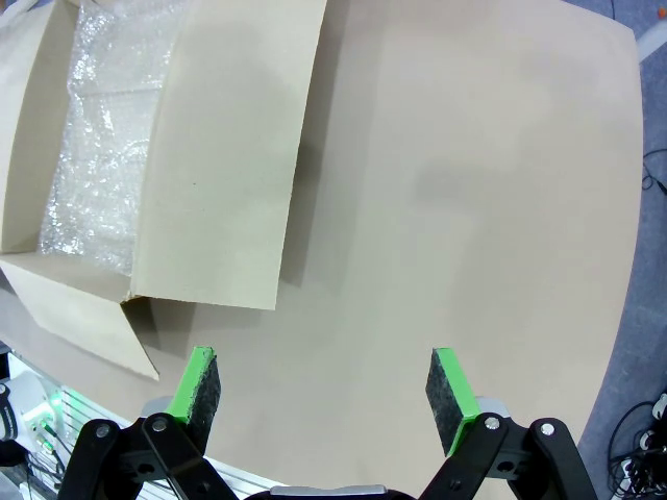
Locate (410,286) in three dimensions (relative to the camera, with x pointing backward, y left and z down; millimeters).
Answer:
(-357, -79, 24)

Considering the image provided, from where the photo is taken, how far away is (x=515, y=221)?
0.314 metres

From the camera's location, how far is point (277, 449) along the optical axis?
43.3 centimetres

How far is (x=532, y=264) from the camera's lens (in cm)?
30.9

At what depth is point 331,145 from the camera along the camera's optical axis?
38.3 centimetres

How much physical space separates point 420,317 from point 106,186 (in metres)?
0.391

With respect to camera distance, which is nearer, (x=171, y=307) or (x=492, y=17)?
(x=492, y=17)

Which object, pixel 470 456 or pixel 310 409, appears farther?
pixel 310 409

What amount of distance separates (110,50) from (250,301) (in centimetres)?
39.1

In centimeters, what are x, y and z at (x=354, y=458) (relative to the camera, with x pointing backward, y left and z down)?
(-39.0, -3.0, 22.2)

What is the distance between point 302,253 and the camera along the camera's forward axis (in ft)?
1.324

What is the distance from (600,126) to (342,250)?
287mm

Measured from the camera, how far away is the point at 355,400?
0.385m

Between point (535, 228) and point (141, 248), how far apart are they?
341 millimetres

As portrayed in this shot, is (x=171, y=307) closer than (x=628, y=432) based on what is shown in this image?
Yes

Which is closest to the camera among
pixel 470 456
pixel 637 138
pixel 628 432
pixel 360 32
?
pixel 470 456

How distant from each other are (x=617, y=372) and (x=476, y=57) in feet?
4.101

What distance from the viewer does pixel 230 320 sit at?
448 millimetres

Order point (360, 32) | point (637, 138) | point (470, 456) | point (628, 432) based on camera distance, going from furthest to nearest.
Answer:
point (628, 432) → point (360, 32) → point (637, 138) → point (470, 456)

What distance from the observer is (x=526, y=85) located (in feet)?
0.981

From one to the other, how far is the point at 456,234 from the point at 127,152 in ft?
1.240

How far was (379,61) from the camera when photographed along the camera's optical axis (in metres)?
0.356

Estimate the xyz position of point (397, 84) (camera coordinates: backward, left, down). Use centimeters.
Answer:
(-35.0, -7.0, -17.8)
